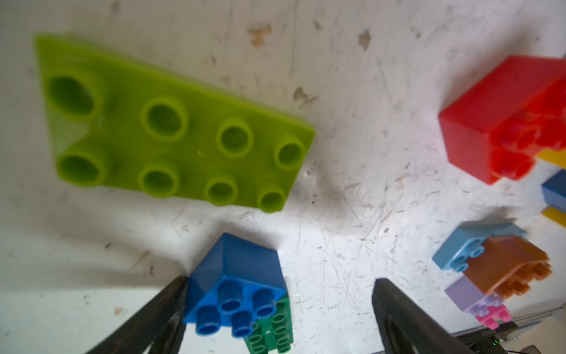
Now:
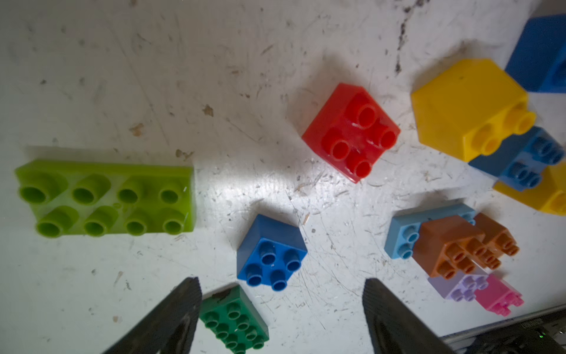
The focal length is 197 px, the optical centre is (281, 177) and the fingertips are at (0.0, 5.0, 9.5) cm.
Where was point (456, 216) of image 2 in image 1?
[514, 235]
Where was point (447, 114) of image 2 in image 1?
out of view
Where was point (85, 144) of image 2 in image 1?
[169, 35]
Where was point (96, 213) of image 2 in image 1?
[170, 157]
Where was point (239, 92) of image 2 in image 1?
[413, 25]
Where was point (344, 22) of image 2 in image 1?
out of view
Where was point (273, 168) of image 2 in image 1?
[390, 147]
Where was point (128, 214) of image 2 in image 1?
[218, 169]
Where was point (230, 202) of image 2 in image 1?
[324, 180]
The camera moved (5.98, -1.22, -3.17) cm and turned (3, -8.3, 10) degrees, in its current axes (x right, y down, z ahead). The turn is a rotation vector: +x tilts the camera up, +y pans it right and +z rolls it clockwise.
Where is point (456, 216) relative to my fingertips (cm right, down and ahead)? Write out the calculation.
In image 1: (514, 235)
Lens distortion: small
Corrected for the turn = (514, 235) rotated by (-3, 8.3, -10) degrees = (612, 206)
Shift in x = 612 - 456 = 156 px
Pixels from centre = 612 - 281 = 331 px
Depth = (focal length * move right - pixels from centre * move ahead) / shift = (197 * 5.98 - 331 * (-3.17)) / 156 = (1178.06 - (-1049.27)) / 156 = 2227.33 / 156 = 14.3 cm
Right of the camera = (x - centre x) * depth / focal length = (456 - 281) * 14.3 / 197 = 12.7 cm
Down from the camera = (y - centre y) * depth / focal length = (216 - 177) * 14.3 / 197 = 2.8 cm
From the fingertips = (right, down, depth) - fingertips = (12.7, 2.8, 14.3) - (0.0, 5.0, 9.5) = (12.7, -2.2, 4.8) cm
If I closed now, would that point be between the fingertips? no
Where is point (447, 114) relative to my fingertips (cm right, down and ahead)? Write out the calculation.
In image 1: out of view, so can't triangulate
Depth by eye ≈ 9.4 cm
Right of the camera ≈ 7.9 cm
Down from the camera ≈ -2.8 cm
From the fingertips = (right, down, depth) - fingertips = (7.9, -2.8, 9.4) - (0.0, 5.0, 9.5) = (7.9, -7.8, -0.1) cm
If I closed now, would that point be between the fingertips? no
